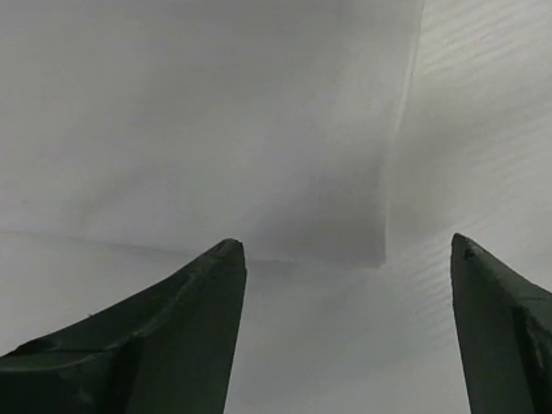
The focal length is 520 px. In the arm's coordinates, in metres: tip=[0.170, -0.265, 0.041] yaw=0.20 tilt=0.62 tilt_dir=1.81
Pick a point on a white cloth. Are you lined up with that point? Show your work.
White cloth: pixel (160, 57)
Spot straight below the gripper: (349, 228)
Gap right in the picture ~ -0.057 m
Gap up in the picture ~ 0.056 m
Picture right, in the arm's axes = (cos(yaw), sin(yaw)) = (cos(0.20), sin(0.20)) = (0.980, 0.199)
Picture up, in the arm's axes = (-sin(yaw), cos(yaw)) = (-0.199, 0.980)
Move = gap right * picture right + gap up * picture up = -0.057 * (0.980, 0.199) + 0.056 * (-0.199, 0.980) = (-0.067, 0.044) m
Goal = tip + move = (0.170, -0.265) + (-0.067, 0.044) = (0.103, -0.221) m
Distance to move = sqrt((-0.067)**2 + 0.044**2) = 0.080 m
Lined up (within 0.02 m)? 0.080 >= 0.02, so no
